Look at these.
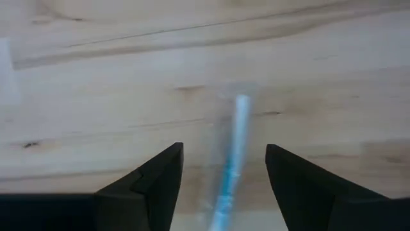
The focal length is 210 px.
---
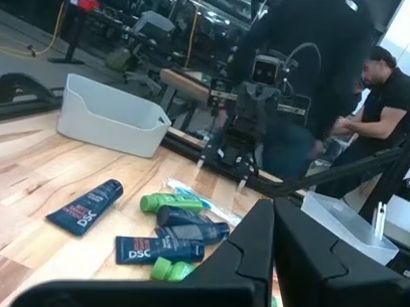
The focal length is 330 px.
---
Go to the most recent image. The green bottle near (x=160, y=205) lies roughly 39.8cm from the fingertips.
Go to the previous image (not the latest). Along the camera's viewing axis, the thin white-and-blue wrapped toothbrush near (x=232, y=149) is 13.7cm out.
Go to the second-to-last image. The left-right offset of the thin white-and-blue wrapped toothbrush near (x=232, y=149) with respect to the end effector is 0.7cm right.
